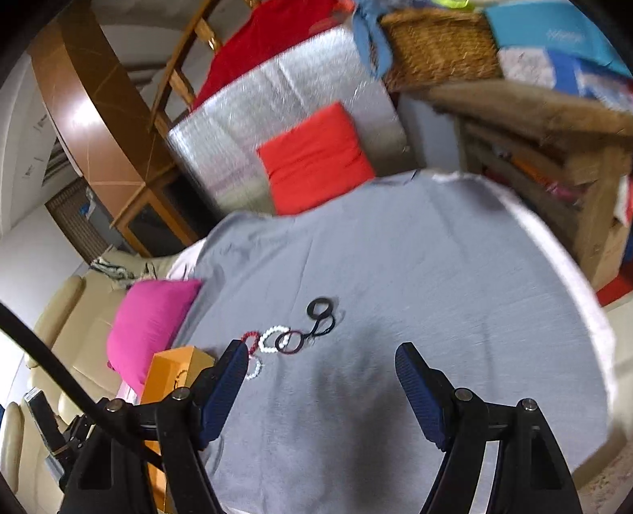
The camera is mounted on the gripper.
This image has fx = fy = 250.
From this vantage point, how far off is the point at [357, 250] in centimeters? Digits only.
54
how far behind the point at [175, 414], depth-wise, is the point at [422, 273] in centimeters? Digits only.
34
If you measured straight from the point at [502, 339] to the point at [240, 111] with a ruler, what would you get in centimeters? Digits only.
115
The point at [422, 273] from the point at [386, 110], distance in centimeters? Digits only.
78
Is the point at [502, 339] more in the foreground than the point at [386, 110]? (Y/N)
Y
Tell me how far into the scene the point at [240, 111] sits, measured from the camera. Answer in centimeters. Digits only.
91
camera to the point at [462, 318] distance pls
Answer in centimeters. Digits only.
30
